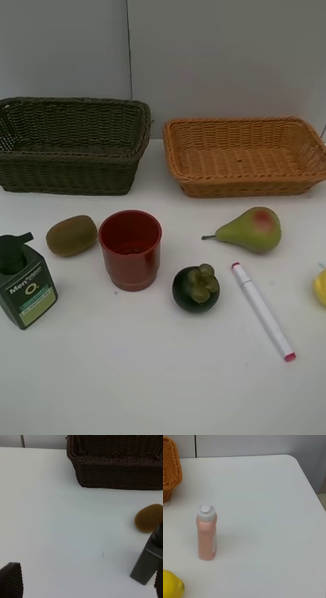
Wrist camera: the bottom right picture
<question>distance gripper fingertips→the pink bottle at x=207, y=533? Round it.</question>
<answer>Around 29 centimeters to the pink bottle at x=207, y=533.</answer>
